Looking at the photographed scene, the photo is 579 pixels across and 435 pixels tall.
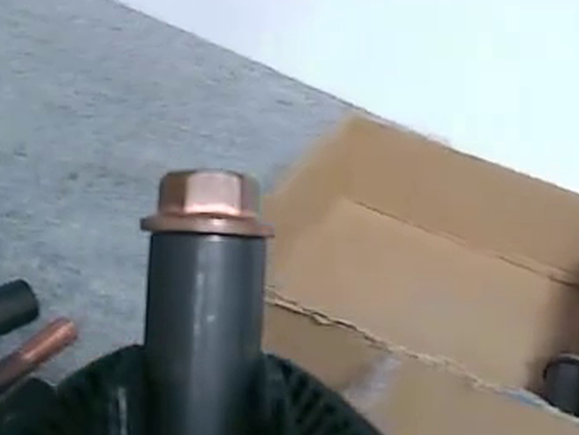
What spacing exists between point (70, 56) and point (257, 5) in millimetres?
132

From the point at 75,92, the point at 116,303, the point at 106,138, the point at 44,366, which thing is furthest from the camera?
the point at 75,92

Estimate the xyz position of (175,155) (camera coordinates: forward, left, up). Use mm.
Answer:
(419, 63, 34)

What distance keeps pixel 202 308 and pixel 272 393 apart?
17 millimetres

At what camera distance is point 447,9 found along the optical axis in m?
0.462

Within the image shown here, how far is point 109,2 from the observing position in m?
0.591

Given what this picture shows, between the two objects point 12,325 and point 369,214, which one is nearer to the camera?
point 12,325

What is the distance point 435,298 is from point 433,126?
17.1cm

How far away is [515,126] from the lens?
468 millimetres

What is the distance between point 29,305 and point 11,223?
69mm

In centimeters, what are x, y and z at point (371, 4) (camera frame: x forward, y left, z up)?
(48.6, -5.1, 13.3)

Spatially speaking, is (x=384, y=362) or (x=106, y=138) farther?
(x=106, y=138)

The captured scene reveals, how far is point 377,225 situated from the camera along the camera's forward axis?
0.396 m

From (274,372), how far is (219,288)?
0.058ft

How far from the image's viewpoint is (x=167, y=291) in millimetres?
114

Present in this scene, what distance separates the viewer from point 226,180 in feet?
0.380

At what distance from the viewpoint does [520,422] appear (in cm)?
24.9

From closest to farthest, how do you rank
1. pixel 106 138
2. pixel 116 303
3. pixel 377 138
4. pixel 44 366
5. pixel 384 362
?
pixel 384 362
pixel 44 366
pixel 116 303
pixel 377 138
pixel 106 138

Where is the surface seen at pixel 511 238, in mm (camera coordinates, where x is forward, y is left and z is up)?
(386, -109, -11)

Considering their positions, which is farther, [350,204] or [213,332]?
[350,204]

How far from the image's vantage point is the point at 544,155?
466 millimetres

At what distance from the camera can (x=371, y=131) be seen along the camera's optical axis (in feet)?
1.259

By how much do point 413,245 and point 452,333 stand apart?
0.063 meters
